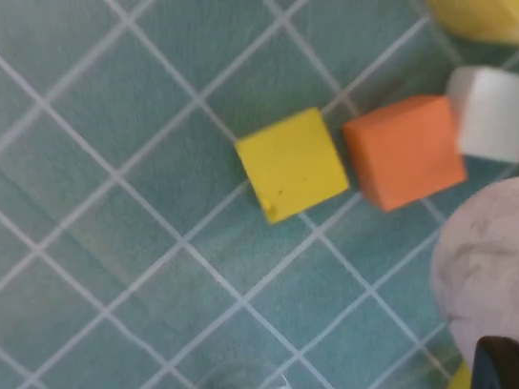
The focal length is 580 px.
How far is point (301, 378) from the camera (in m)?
0.288
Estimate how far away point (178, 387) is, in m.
0.280
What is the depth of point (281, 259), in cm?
27.2
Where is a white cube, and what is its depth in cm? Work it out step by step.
Pixel: (497, 104)
Opposite edges: (481, 156), (502, 70)
Size in the image = sqrt((502 - 481)**2 + (156 - 70)**2) = 89 px
Actual size ~ 3.5 cm
Depth = focal length * actual size / size in the image = 580 * 3.5 / 89 = 22.8 cm
